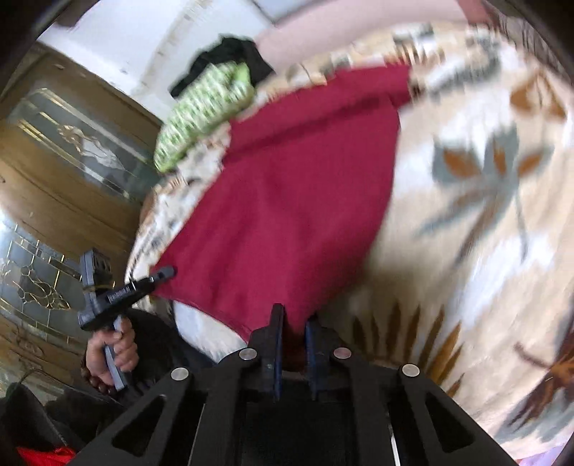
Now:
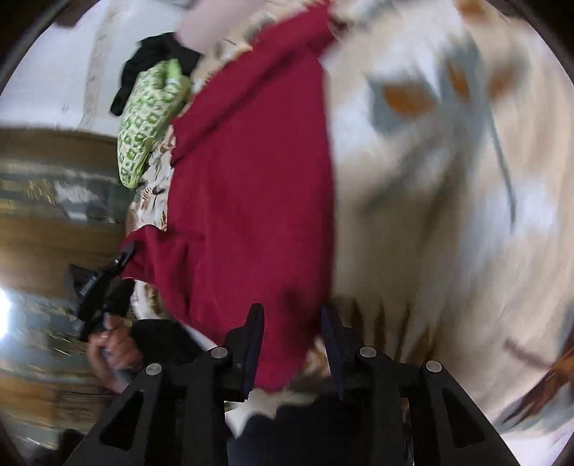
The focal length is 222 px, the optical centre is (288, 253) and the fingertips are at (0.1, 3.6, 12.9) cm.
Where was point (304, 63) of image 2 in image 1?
[384, 111]
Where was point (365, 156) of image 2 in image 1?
[422, 196]
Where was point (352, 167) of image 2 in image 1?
[411, 202]
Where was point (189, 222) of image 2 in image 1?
[227, 217]
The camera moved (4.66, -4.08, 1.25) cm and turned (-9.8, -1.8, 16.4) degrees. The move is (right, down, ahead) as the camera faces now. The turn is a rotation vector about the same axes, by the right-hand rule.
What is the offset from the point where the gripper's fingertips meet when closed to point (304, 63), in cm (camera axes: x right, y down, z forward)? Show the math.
In image 1: (384, 111)
Lens distortion: too large to triangulate
Depth ~ 16.6 cm
Right of the camera ~ 1.6 cm
Down from the camera ~ -19.7 cm
Offset = (right, down, depth) - fingertips = (1.6, -19.7, 16.6) - (0.1, 3.6, 12.9) = (1.5, -23.3, 3.7) cm
Between the fingers? no
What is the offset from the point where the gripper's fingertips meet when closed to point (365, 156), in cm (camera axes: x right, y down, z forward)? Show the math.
In image 1: (422, 196)
Lens distortion: too large to triangulate
Depth ~ 13.0 cm
Right of the camera ~ 5.1 cm
Down from the camera ~ -6.4 cm
Offset = (right, down, depth) - fingertips = (5.1, -6.4, 13.0) - (0.1, 3.6, 12.9) = (5.0, -10.0, 0.1) cm
Between the fingers? no
